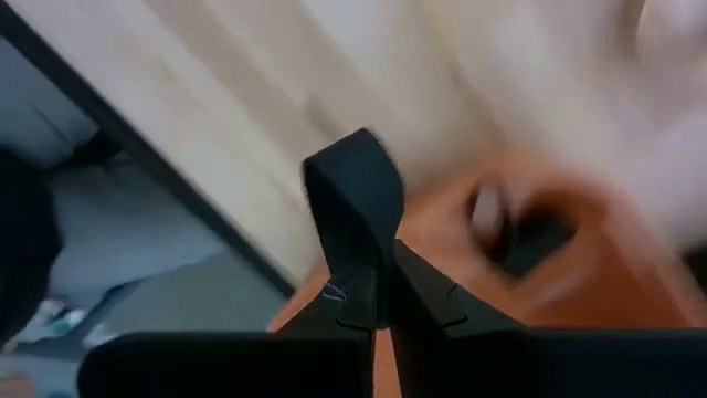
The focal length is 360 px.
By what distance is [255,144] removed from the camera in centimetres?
23.8

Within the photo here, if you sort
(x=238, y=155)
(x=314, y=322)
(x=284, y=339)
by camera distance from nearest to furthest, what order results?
(x=284, y=339)
(x=314, y=322)
(x=238, y=155)

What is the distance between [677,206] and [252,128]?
0.26 m

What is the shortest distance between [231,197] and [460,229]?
0.16 m

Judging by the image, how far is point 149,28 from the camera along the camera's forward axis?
21.5 centimetres

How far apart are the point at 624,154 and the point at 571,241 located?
0.06 m

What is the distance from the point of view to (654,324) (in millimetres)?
186

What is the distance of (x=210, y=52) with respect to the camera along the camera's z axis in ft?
0.71

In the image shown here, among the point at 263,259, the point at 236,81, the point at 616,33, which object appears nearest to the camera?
the point at 616,33

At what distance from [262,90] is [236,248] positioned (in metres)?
0.12

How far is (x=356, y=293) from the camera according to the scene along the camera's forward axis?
0.231 ft

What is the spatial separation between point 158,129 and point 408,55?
0.567 feet

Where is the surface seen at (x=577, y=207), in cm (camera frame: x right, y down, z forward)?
(13.7, 0.6, 21.6)

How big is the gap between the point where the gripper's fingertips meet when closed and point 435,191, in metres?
0.13

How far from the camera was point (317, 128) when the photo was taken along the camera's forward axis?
22.6 centimetres

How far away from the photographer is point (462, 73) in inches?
7.83

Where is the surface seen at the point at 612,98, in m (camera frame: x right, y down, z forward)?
(0.142, -0.053, 0.192)

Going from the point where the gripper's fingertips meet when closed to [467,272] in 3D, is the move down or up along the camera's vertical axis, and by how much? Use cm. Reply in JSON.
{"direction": "down", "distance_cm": 3.4}

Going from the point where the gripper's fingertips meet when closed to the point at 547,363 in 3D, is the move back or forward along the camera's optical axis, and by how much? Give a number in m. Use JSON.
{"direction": "back", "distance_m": 0.074}

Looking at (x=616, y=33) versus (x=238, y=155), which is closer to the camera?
(x=616, y=33)

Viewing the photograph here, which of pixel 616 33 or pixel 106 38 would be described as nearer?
pixel 616 33

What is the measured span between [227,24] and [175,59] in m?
0.04

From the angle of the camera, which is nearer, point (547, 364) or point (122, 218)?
point (547, 364)

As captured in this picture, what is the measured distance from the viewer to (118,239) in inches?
21.74

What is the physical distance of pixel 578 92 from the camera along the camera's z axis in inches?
7.62

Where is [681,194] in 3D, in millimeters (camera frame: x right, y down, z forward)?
(193, -2, 208)

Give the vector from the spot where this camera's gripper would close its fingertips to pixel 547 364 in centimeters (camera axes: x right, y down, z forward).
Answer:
(0.9, -0.2, -7.4)
